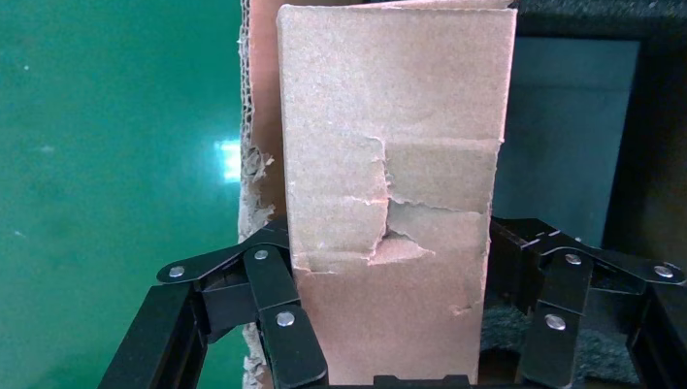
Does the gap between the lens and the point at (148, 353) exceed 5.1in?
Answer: no
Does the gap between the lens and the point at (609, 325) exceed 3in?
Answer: yes
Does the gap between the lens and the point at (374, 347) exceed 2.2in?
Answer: yes
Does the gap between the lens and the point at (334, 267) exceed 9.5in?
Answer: no
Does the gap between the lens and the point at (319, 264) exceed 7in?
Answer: no
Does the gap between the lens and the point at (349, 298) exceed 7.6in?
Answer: no
